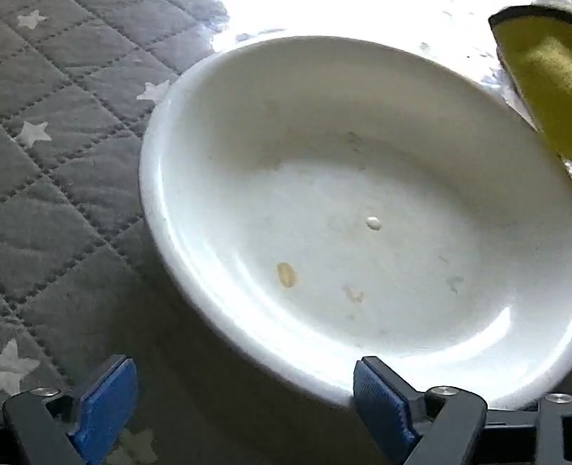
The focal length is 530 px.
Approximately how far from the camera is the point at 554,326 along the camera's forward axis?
0.212m

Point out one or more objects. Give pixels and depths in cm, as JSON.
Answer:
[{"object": "soiled bowl", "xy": [369, 215], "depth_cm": 26.5}]

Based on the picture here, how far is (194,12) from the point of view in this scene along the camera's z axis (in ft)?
1.178

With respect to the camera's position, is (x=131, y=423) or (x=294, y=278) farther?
(x=294, y=278)

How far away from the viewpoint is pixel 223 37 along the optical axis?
344 mm

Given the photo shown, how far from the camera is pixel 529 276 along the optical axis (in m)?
0.246

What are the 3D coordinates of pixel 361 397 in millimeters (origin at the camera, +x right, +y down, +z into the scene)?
(19, 41, 127)

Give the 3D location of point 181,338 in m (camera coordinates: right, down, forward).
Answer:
(-0.042, 0.043, 0.209)

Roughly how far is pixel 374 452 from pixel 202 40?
276mm

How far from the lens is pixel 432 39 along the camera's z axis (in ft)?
1.339

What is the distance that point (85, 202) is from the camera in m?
0.238

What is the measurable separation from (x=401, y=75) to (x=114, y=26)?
19.7 cm

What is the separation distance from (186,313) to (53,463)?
0.146 metres

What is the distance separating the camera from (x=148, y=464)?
0.575 ft

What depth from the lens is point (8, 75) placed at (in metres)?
0.283

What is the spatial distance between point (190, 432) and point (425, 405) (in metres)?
0.114

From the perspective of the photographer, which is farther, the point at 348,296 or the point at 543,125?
the point at 543,125
